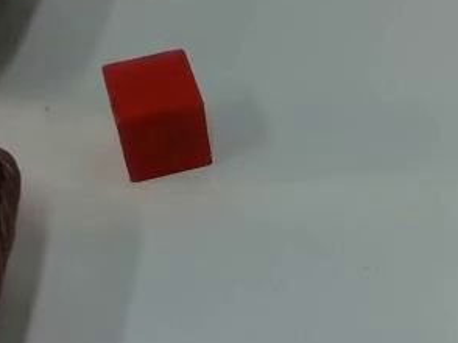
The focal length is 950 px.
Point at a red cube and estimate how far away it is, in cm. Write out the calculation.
Location: (155, 95)
Edges: (145, 56), (173, 171)
Apparent size = √((173 - 145)² + (171 - 56)²) = 118 px
Physical size ≈ 6.6 cm
Depth = focal length · physical size / apparent size = 950 · 6.6 / 118 = 53.1 cm
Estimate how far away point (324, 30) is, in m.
0.629
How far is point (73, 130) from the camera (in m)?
0.578
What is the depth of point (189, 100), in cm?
51.8
